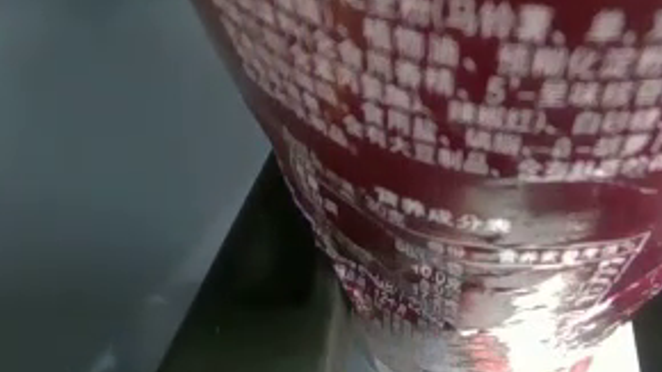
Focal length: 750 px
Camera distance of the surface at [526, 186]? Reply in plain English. It's about 0.05 meters away.
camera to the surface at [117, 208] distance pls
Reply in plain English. Depth: 0.28 meters.
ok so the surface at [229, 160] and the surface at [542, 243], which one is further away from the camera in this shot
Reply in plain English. The farther one is the surface at [229, 160].
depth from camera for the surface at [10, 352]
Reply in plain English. Looks like 0.25 meters.
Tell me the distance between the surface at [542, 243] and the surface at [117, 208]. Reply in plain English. Around 0.23 meters, point to point.
